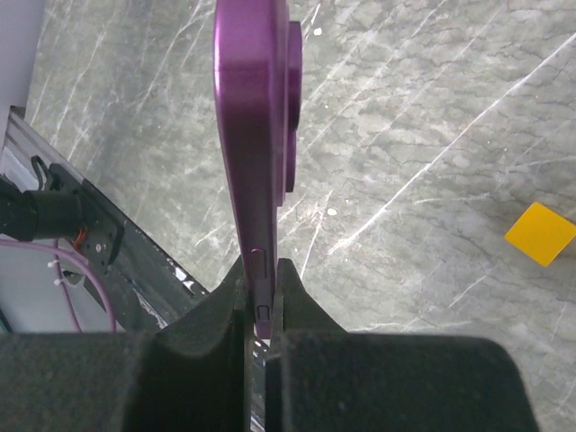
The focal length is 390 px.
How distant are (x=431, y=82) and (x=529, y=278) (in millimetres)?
136

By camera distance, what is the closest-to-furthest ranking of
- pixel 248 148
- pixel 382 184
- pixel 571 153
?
1. pixel 248 148
2. pixel 571 153
3. pixel 382 184

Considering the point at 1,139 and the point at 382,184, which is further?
the point at 1,139

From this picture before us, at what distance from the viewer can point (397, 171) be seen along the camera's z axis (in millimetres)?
272

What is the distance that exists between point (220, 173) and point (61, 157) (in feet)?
1.084

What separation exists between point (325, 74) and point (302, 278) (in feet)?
0.534

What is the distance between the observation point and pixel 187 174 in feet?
1.309

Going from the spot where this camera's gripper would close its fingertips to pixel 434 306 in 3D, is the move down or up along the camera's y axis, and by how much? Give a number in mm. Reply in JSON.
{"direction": "down", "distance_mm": 42}

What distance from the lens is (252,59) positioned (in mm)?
52

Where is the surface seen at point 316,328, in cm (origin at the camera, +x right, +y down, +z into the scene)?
(0.6, 2.3, 7.9)

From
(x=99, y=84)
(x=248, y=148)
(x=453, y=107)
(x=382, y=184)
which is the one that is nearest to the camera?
(x=248, y=148)

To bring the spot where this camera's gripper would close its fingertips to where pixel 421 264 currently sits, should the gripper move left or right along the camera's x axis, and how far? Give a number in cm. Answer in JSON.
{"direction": "right", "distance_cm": 9.8}

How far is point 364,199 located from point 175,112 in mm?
235

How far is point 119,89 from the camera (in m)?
0.470

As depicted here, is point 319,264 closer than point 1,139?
Yes

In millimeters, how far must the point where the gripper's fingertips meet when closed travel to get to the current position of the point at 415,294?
154

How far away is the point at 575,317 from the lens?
0.215 meters

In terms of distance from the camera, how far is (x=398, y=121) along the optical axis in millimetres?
271

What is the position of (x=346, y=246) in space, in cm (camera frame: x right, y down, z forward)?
(4.4, 2.3, 29.6)

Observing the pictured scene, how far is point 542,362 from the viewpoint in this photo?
224mm

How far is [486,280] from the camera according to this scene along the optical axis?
241mm

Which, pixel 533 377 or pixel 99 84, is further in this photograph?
pixel 99 84

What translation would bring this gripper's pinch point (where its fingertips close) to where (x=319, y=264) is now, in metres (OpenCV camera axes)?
(0.032, 0.020, 0.160)

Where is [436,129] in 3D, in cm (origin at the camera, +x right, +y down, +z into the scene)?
(9.7, -5.7, 25.6)

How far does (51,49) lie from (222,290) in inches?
25.10

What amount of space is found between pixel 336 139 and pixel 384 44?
0.244 feet

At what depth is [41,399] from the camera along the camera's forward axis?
0.030m
